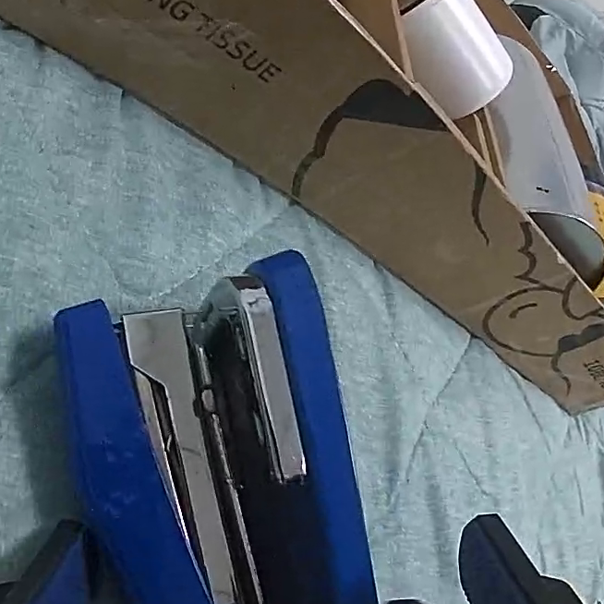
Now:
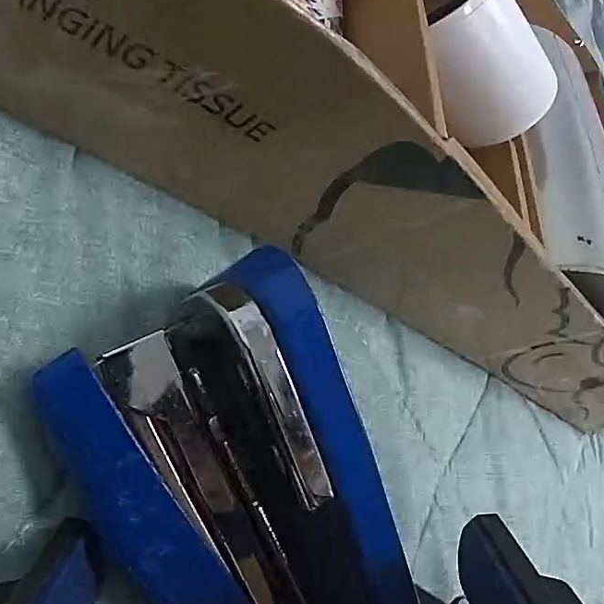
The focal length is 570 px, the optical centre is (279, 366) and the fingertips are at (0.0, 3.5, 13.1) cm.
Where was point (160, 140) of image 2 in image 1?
[192, 81]
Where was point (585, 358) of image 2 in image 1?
[558, 310]
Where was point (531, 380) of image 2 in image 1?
[511, 341]
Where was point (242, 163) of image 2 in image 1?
[255, 101]
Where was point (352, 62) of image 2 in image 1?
[338, 13]
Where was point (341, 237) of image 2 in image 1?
[333, 173]
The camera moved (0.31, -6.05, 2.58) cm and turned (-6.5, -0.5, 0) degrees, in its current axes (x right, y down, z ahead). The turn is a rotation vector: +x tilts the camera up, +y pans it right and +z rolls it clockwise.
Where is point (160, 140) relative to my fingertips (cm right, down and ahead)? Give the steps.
In image 1: (192, 81)
Lens distortion: too large to triangulate
Depth: about 14.8 cm
Right of the camera: about -3.3 cm
Down from the camera: about -6.3 cm
From the fingertips = (right, down, depth) - fingertips = (-3.3, -6.3, 14.8) - (0.0, 3.5, 13.1) = (-3.3, -9.8, 1.7) cm
Between the fingers? no
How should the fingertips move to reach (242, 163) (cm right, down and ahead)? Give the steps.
In image 1: (255, 101)
Lens distortion: too large to triangulate
Depth: about 15.6 cm
Right of the camera: about -1.1 cm
Down from the camera: about -5.8 cm
From the fingertips = (right, down, depth) - fingertips = (-1.1, -5.8, 15.6) - (0.0, 3.5, 13.1) = (-1.1, -9.3, 2.5) cm
Between the fingers? no
